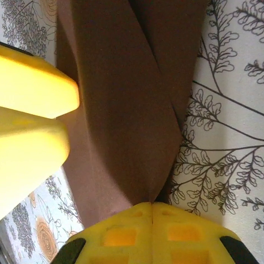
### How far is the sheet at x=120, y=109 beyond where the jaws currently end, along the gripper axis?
0.019 metres.

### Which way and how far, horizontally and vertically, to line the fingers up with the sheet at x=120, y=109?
0.013 metres to the left / 0.041 metres up.

